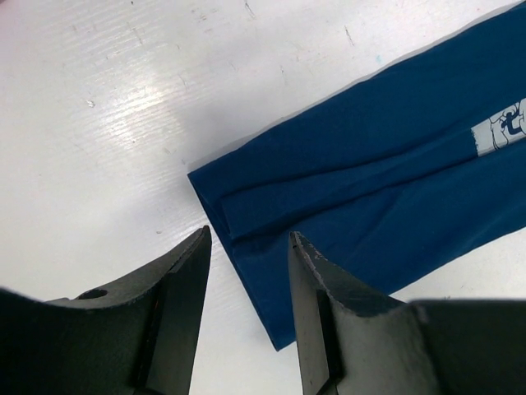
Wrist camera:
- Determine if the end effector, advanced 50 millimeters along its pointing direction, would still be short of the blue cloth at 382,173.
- Yes
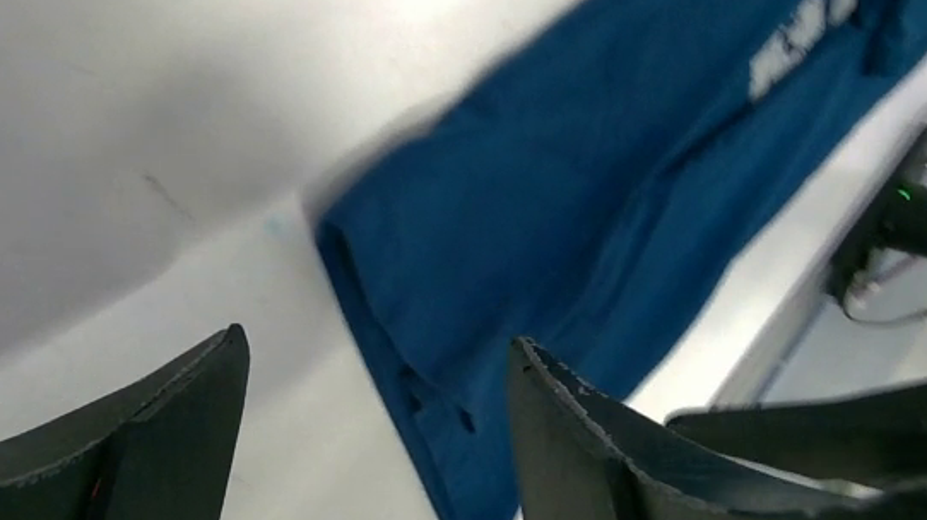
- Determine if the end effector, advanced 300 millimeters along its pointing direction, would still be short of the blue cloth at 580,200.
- No
